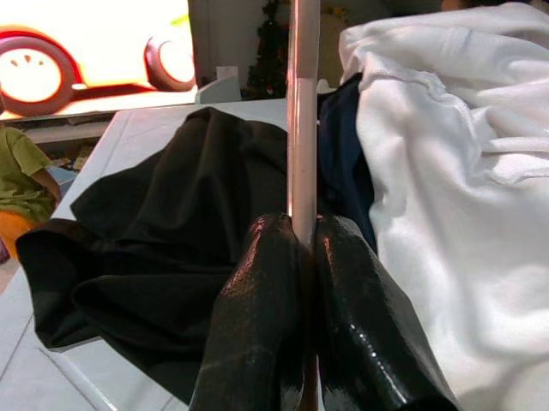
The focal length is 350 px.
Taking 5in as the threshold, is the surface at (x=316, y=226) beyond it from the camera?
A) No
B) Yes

A)

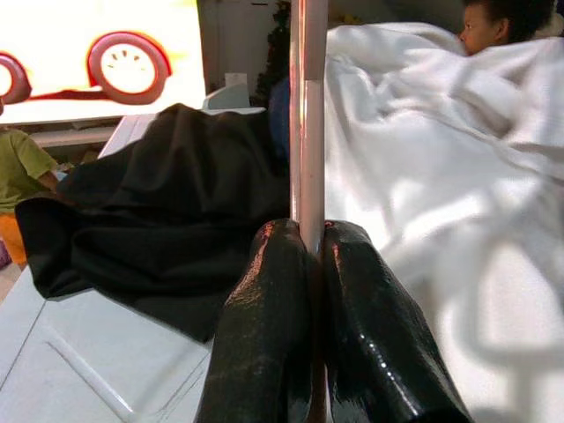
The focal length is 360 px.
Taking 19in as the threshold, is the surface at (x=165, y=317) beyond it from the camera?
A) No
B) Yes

A)

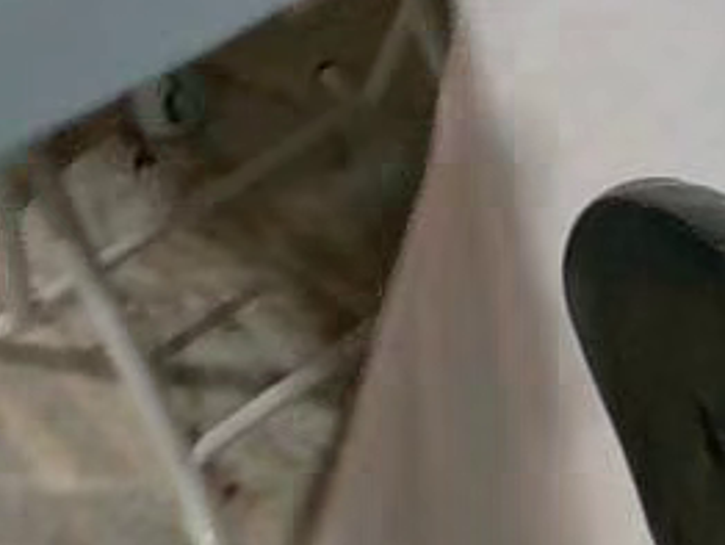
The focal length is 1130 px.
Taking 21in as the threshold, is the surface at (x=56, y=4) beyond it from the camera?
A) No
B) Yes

A)

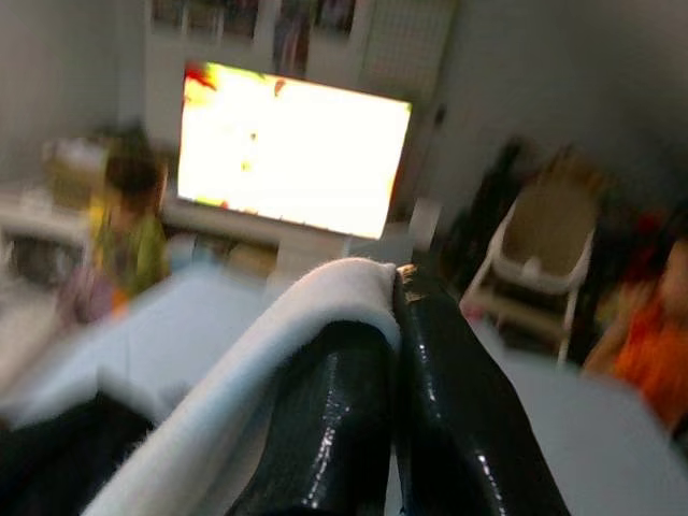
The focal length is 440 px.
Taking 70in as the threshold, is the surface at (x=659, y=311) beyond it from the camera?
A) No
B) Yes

A)

